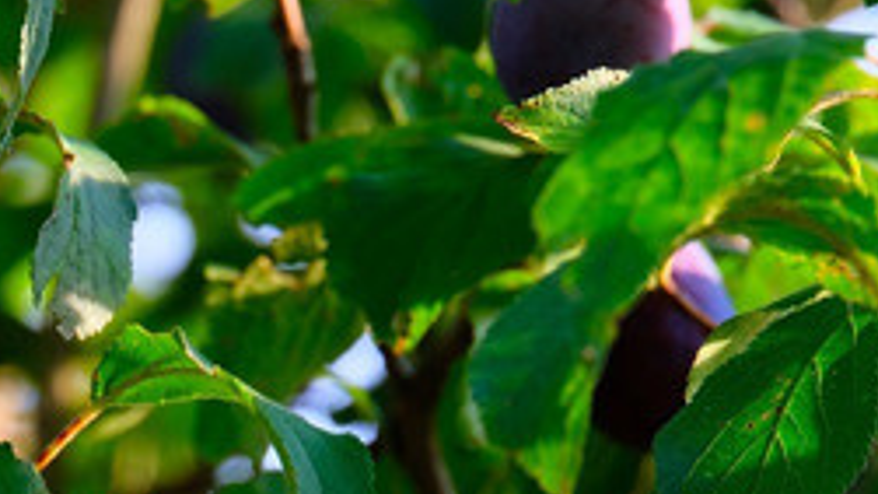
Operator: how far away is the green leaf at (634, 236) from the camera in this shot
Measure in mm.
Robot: 469 millimetres
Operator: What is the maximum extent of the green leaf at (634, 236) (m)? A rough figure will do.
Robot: 0.06 metres
